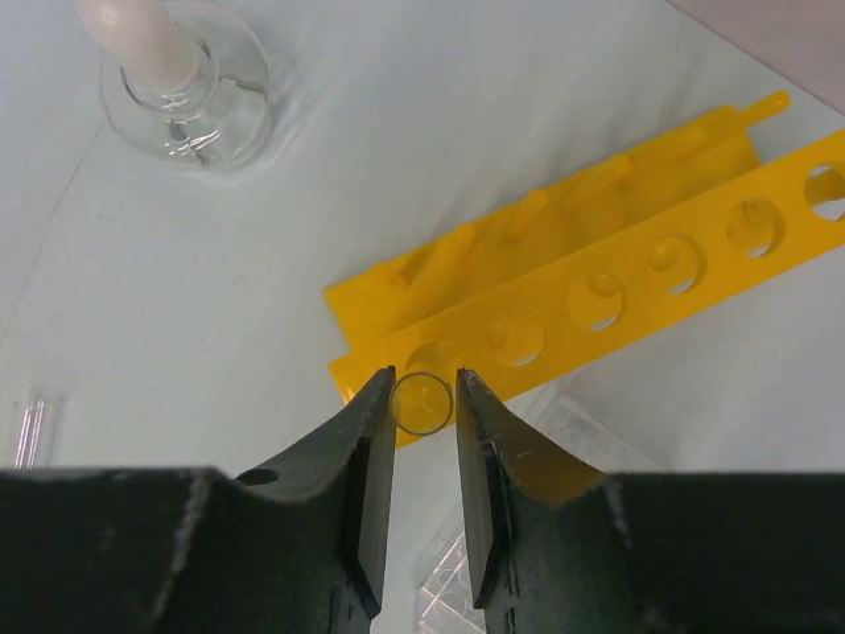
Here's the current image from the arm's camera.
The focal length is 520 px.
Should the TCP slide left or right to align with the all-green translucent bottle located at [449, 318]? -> No all-green translucent bottle visible
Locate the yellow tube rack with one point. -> [634, 283]
